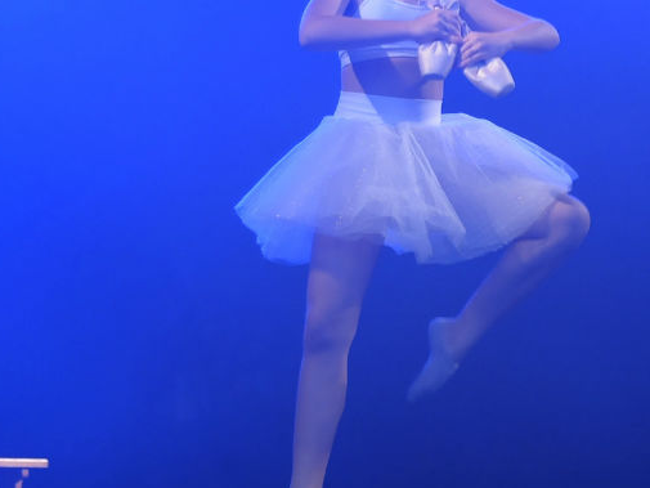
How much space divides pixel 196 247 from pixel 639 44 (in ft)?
4.80

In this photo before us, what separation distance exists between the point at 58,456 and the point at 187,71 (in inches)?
44.0

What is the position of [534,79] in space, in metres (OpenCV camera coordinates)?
(0.62, -0.49, 4.34)

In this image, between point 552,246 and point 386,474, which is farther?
point 386,474

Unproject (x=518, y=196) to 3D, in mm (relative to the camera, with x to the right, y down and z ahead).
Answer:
(419, -103, 3179)

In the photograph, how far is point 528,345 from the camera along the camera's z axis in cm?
429

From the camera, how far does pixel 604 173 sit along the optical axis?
4.35m

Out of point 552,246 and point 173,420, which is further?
point 173,420

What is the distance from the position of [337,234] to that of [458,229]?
0.26 m

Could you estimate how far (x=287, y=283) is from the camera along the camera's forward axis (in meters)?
4.15

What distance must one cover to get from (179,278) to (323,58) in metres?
0.76

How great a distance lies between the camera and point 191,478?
13.4ft

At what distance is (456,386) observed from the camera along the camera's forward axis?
13.9 ft

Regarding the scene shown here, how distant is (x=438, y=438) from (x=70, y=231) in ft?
3.92

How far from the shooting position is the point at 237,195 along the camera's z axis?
413 centimetres

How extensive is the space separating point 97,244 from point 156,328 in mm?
285

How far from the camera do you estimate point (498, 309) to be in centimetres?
326

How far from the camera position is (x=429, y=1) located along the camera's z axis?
3339 millimetres

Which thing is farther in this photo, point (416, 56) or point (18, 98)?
point (18, 98)

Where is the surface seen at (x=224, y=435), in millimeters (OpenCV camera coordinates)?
(-278, 532, 4089)

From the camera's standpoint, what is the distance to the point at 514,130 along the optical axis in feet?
14.1
